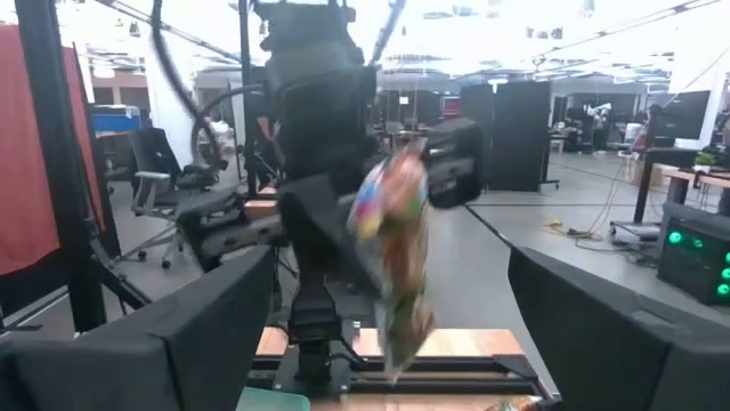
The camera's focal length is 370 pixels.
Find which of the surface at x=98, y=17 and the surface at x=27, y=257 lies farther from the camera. The surface at x=98, y=17
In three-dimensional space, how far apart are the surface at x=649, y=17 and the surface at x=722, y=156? Approximately 2.94 m
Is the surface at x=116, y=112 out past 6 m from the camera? Nope
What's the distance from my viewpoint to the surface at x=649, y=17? Approximately 4.85 m
